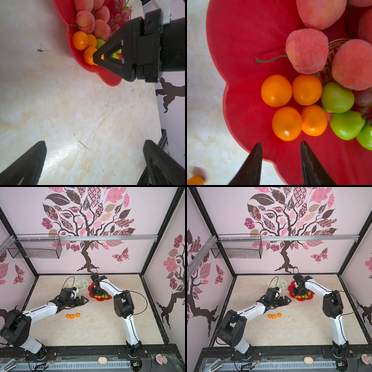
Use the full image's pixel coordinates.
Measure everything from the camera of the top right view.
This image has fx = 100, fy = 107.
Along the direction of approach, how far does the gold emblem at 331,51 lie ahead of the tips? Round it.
6 cm.
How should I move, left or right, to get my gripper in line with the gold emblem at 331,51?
Right.
